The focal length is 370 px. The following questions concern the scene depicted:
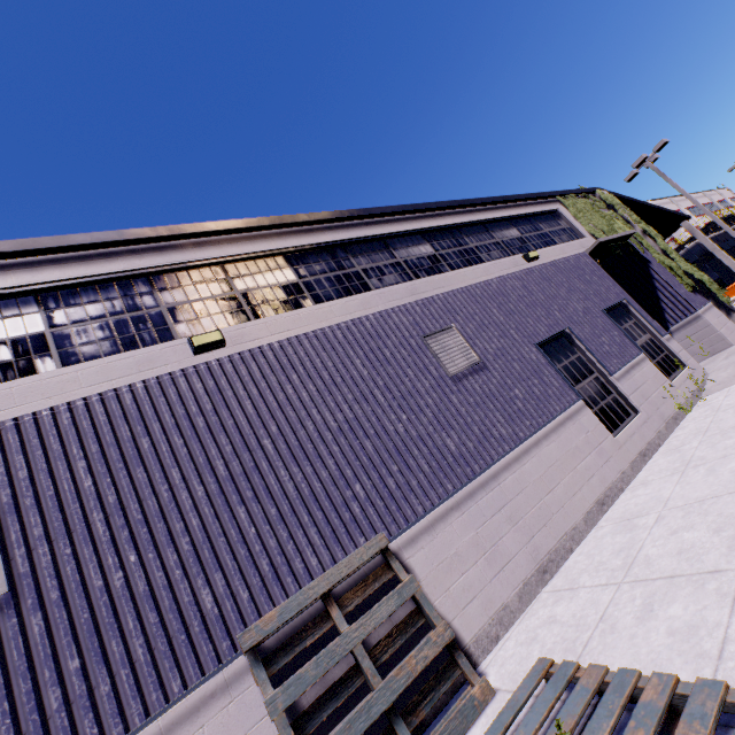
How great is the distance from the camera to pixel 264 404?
5.38 m

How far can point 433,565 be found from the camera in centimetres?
498

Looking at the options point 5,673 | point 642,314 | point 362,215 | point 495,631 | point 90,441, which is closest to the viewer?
point 5,673

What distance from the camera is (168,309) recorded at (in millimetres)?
5840

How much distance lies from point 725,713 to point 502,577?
2.98 metres

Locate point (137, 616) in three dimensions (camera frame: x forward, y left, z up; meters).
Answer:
(3.71, 2.33, -2.51)

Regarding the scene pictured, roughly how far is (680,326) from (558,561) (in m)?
11.9

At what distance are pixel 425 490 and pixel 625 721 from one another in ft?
10.1

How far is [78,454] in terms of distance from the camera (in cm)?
428

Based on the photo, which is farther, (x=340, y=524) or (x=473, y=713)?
(x=340, y=524)

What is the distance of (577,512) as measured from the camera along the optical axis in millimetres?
6277

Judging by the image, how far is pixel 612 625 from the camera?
3760 mm

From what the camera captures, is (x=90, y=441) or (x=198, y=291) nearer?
(x=90, y=441)

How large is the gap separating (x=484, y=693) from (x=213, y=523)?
3.45 meters

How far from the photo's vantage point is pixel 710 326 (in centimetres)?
1241

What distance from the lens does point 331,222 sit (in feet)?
26.9

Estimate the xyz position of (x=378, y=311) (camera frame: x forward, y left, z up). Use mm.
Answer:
(7223, -214, 1095)

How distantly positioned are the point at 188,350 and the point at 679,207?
67.8 meters

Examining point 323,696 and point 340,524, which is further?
point 340,524

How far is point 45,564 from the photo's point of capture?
369 cm

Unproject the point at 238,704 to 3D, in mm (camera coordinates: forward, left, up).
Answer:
(3625, 1274, -3325)

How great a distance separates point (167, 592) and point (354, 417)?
3.13 metres

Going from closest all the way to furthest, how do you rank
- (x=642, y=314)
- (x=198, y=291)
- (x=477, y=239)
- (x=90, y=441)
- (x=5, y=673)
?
1. (x=5, y=673)
2. (x=90, y=441)
3. (x=198, y=291)
4. (x=477, y=239)
5. (x=642, y=314)
